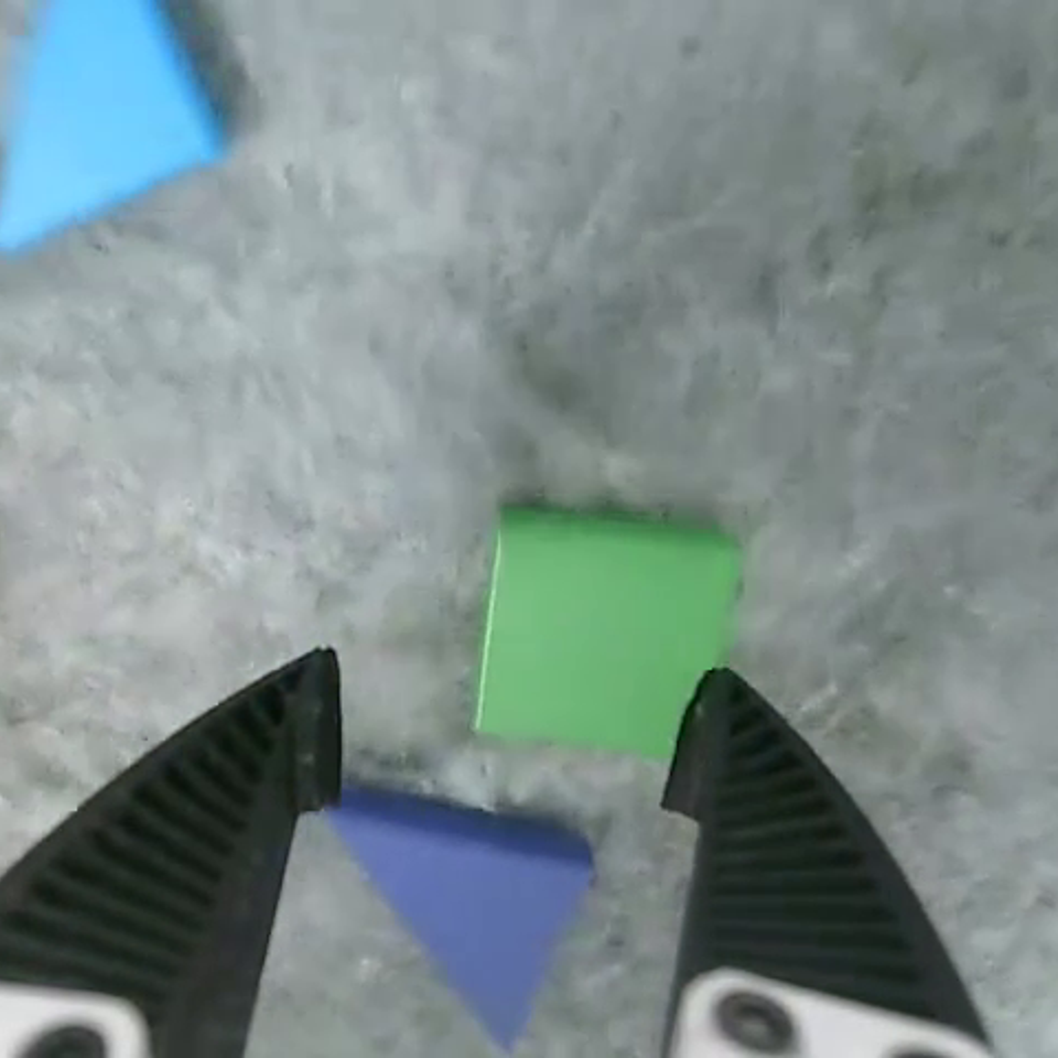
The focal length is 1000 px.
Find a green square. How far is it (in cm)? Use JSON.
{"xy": [607, 627], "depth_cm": 15.1}
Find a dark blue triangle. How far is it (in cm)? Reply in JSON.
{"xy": [466, 889], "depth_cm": 17.7}
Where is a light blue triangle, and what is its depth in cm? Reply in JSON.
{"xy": [102, 111], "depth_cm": 12.2}
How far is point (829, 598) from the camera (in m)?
0.157
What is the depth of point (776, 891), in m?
0.087
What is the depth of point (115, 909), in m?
0.086
